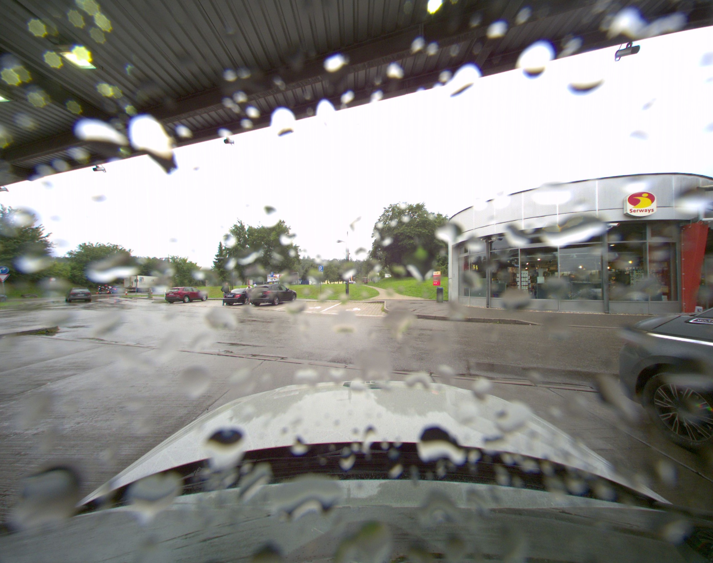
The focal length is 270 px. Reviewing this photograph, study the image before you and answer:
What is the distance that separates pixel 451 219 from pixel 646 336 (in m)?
15.2

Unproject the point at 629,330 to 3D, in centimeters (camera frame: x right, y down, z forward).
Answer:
(297, 55, 295)

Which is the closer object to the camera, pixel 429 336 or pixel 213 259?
pixel 429 336

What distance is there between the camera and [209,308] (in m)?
19.8

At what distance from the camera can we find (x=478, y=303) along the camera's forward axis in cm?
1461

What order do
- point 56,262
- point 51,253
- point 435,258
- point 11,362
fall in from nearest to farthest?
point 11,362 < point 435,258 < point 51,253 < point 56,262

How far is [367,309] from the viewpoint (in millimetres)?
15169

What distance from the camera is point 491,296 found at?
45.3 feet

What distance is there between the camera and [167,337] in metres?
7.89

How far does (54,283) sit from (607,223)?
65956mm

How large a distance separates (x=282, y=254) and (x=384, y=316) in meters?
44.7

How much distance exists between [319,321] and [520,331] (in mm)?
7094

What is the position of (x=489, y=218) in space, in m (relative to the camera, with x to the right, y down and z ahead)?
(6.49, -3.07, 13.50)

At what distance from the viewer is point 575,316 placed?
10050 millimetres

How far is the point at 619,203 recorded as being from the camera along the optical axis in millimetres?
10526

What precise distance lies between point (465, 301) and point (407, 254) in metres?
35.0

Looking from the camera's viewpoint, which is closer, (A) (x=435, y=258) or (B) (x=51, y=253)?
(A) (x=435, y=258)

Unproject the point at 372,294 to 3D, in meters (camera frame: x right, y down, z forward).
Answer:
(1.05, 1.36, 24.92)

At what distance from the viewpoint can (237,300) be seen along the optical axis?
21.5 m

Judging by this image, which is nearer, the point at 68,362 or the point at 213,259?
the point at 68,362

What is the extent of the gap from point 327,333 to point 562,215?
1091 cm

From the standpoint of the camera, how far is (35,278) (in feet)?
141

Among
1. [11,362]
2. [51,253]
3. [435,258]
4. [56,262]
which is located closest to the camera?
[11,362]
